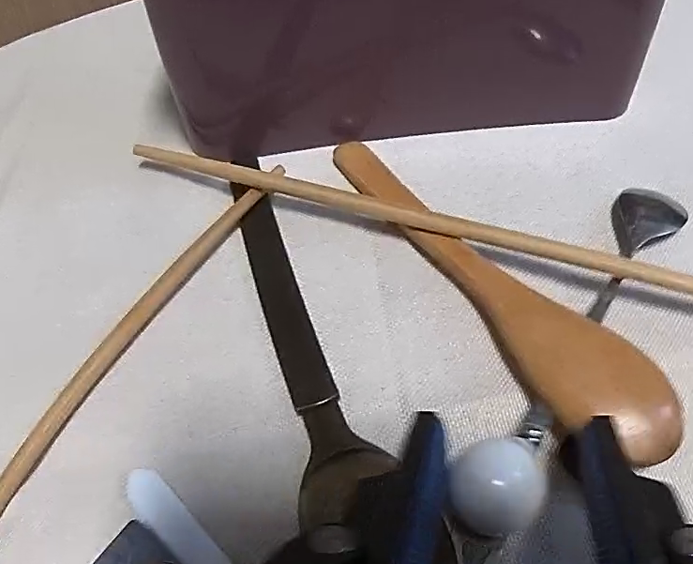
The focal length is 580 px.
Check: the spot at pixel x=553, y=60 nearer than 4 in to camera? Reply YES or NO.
NO.
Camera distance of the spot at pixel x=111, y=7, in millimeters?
314 mm.
